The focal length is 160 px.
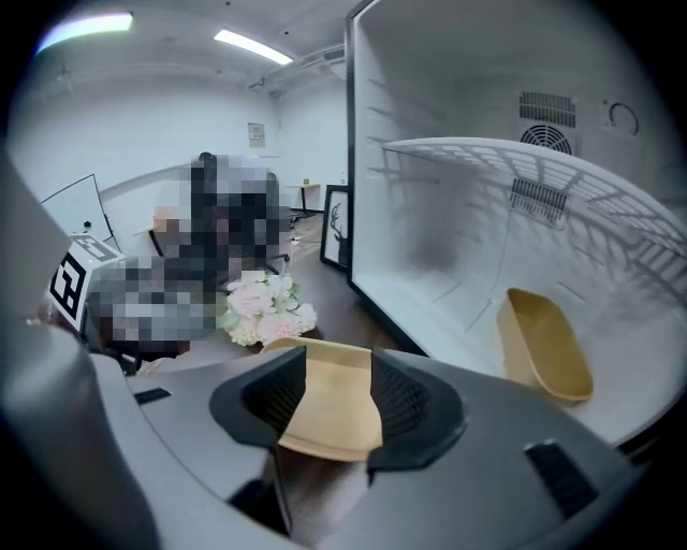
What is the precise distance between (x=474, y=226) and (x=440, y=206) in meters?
0.078

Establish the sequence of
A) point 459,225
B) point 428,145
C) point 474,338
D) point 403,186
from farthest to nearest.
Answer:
point 459,225
point 403,186
point 474,338
point 428,145

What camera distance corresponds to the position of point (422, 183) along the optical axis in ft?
0.811

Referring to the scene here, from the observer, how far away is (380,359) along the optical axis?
0.086m

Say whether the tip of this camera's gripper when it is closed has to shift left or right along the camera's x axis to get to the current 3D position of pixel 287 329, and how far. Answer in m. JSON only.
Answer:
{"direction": "left", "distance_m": 0.068}

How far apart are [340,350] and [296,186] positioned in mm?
3924

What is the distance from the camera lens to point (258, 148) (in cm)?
287.6

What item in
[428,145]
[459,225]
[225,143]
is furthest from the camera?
[225,143]

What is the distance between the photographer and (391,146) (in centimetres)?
17.5

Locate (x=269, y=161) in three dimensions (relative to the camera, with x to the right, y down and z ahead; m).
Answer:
(-1.690, -2.598, 3.285)

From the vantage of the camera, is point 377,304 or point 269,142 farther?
point 269,142

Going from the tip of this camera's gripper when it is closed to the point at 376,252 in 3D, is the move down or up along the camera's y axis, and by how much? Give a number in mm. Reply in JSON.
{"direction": "up", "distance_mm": 83}

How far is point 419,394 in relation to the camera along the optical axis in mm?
56

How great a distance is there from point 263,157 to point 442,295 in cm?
434.5

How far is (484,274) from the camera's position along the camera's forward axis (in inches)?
9.78

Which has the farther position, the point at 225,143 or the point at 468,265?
the point at 225,143

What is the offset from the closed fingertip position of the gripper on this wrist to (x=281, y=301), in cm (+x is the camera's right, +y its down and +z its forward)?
(-7.9, -0.8, 12.0)

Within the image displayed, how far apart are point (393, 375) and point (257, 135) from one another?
438.5cm

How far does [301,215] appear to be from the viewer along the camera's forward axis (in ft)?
11.924

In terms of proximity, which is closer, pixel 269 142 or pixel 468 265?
pixel 468 265

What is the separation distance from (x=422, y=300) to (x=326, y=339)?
16.3 cm

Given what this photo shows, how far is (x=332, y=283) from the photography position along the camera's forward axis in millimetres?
372

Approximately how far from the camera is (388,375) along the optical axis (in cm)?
8.0

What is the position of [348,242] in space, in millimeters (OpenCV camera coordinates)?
(13, -47, 269)

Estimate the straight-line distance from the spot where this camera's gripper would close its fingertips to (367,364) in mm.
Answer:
119

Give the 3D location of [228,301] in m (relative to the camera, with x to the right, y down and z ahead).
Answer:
(-0.164, 0.045, 0.207)

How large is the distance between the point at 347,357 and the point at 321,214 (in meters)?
3.883
